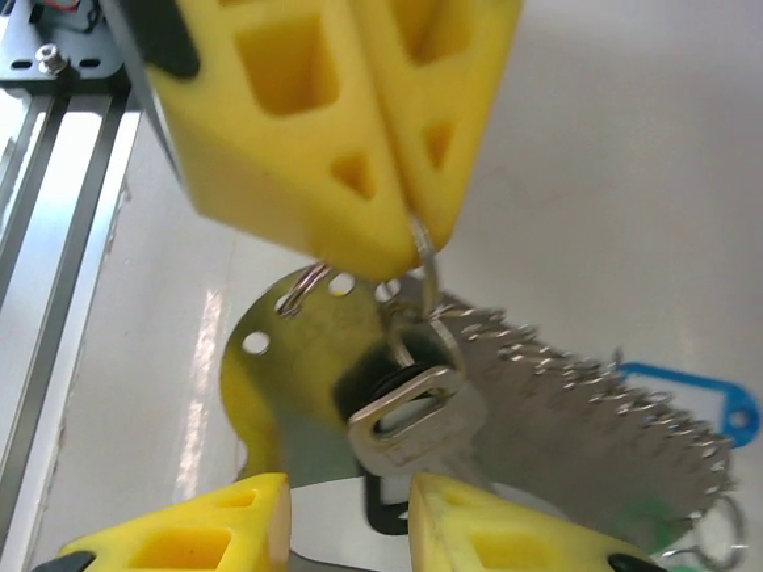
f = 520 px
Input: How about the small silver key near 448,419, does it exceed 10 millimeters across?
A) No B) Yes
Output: B
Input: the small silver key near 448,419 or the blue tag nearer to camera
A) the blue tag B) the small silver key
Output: B
